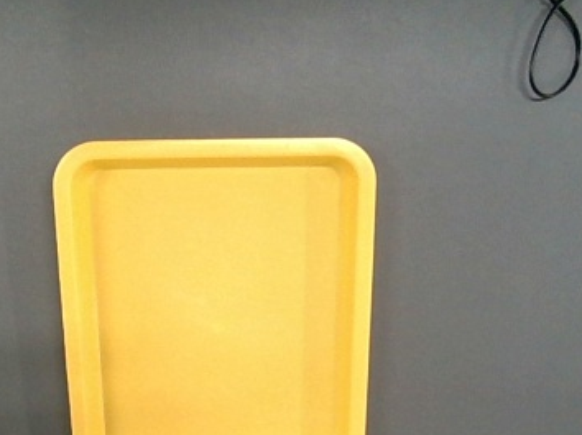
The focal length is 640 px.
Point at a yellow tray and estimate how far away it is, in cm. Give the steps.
Location: (216, 255)
Edges: (64, 324), (369, 324)
Size in the image = 369 - 64 = 305 px
Physical size ≈ 26.2 cm
Distance from the camera = focal length · physical size / size in the image = 640 · 26.2 / 305 = 55.0 cm
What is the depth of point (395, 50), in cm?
52.0
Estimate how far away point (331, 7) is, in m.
0.512
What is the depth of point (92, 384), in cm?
57.4
